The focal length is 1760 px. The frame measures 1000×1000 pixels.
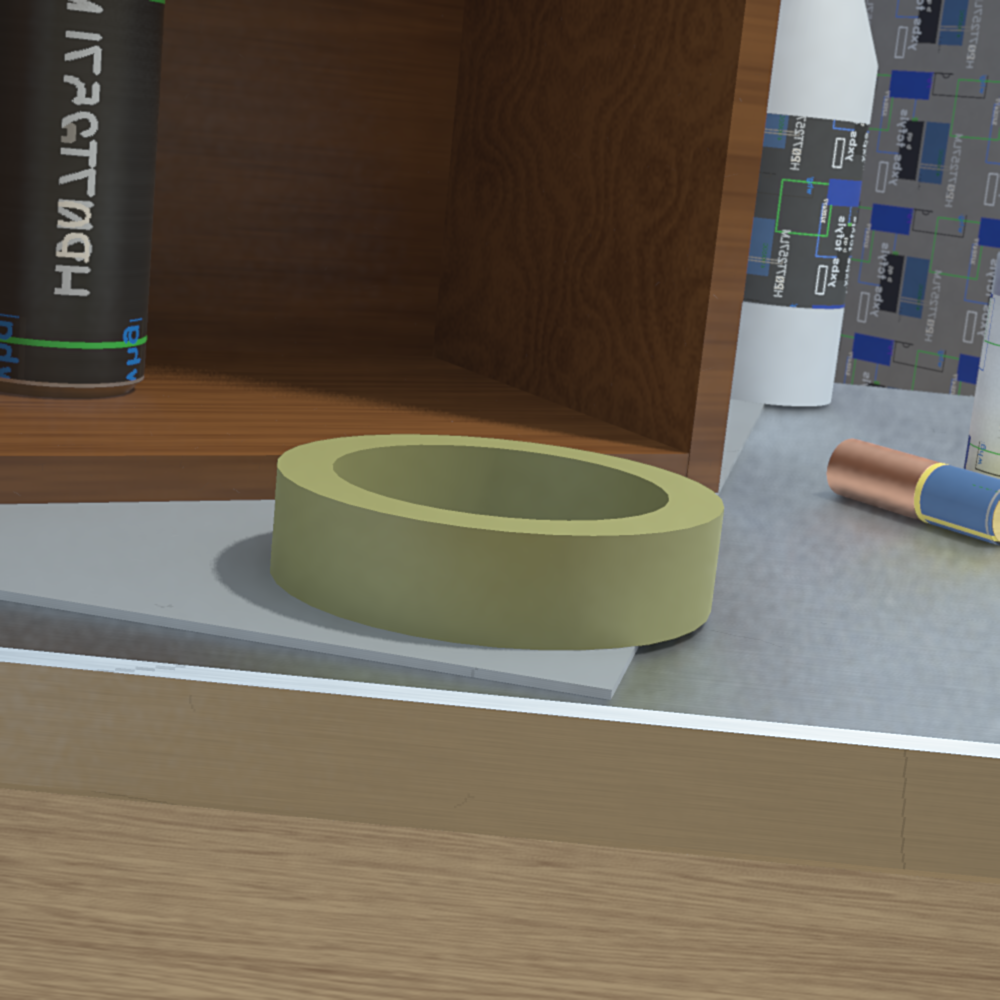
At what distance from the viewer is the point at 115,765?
332 mm

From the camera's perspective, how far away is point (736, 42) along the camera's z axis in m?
0.496

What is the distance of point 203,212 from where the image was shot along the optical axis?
0.615 m

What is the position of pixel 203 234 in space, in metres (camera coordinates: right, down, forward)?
(-0.104, -0.093, 0.617)

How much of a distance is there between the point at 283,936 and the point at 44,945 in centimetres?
23.3

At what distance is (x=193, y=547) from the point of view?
0.406m

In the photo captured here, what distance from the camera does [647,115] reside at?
53.7 centimetres

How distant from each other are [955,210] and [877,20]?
0.555 m

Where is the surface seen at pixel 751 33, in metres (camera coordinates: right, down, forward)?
(0.071, -0.131, 0.496)

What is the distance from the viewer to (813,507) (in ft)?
1.743

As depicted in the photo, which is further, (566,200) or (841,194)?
(841,194)

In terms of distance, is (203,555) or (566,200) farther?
(566,200)

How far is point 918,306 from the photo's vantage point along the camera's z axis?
4458mm

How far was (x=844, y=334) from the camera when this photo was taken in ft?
15.245

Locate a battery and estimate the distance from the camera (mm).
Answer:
[917,488], 518 mm

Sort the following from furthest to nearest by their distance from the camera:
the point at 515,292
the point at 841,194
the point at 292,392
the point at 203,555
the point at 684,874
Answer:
the point at 684,874 > the point at 841,194 > the point at 515,292 > the point at 292,392 > the point at 203,555

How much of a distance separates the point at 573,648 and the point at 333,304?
1.039 feet

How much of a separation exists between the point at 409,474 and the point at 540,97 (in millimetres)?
214
